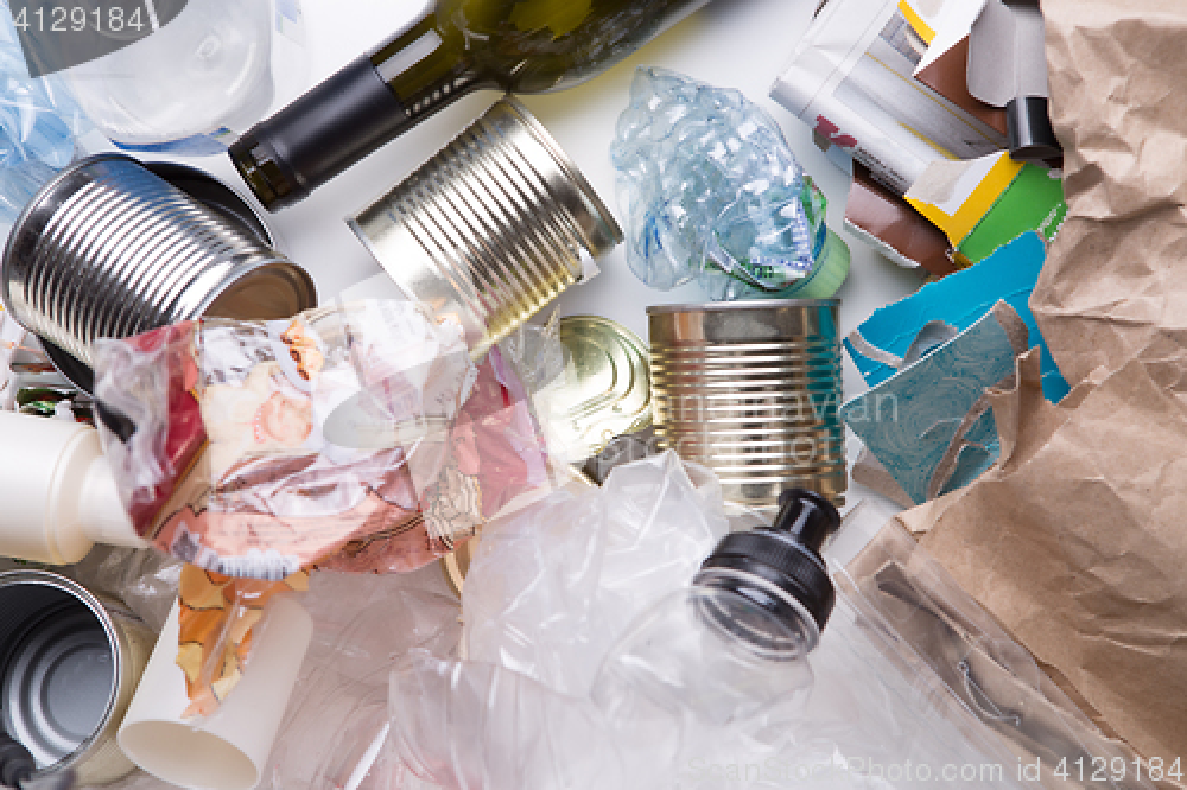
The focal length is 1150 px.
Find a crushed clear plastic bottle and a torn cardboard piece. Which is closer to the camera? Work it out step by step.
Crushed clear plastic bottle: at (727, 634), depth ≈ 38.8 cm
Torn cardboard piece: at (955, 311), depth ≈ 49.5 cm
Comparison: 38.8 < 49.5
Answer: crushed clear plastic bottle
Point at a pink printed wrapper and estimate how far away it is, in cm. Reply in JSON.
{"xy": [314, 440], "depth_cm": 38.7}
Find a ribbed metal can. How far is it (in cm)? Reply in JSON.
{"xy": [490, 226], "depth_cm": 49.3}
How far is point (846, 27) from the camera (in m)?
0.508
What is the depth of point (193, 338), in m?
0.393
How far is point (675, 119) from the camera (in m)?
0.529
